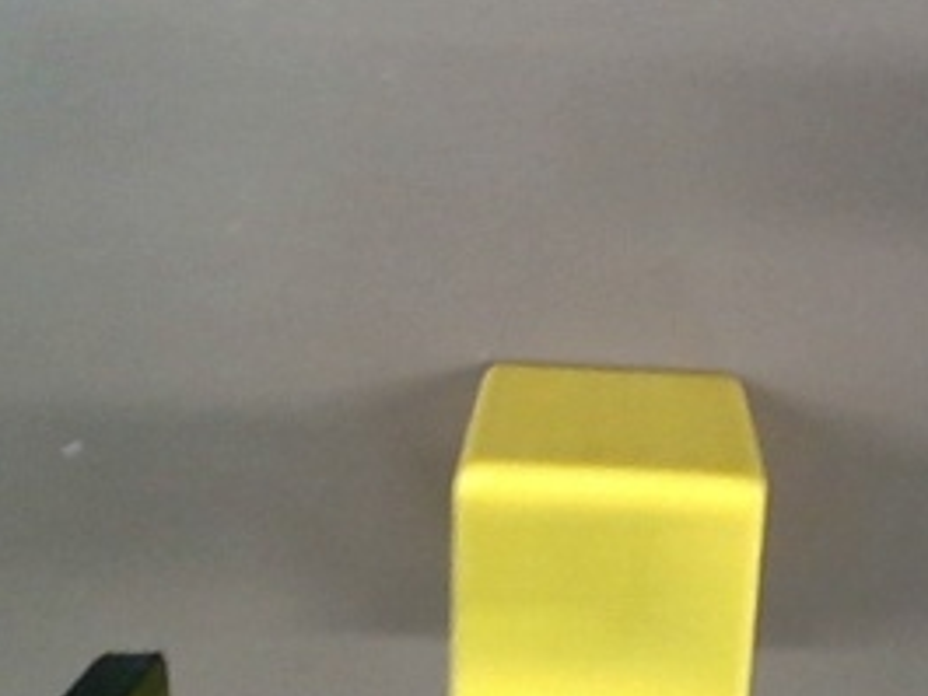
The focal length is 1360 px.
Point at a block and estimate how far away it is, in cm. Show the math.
Position in the image: (600, 554)
Endpoints: (450, 551), (762, 564)
Size in the image = sqrt((762 - 450)^2 + (564 - 551)^2) = 312 px
Physical size ≈ 5.2 cm
Distance from the camera = focal length * physical size / size in the image = 1360 * 5.2 / 312 = 22.7 cm
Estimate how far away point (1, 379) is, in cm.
26.2
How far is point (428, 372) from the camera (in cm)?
26.6
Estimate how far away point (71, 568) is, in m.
0.272
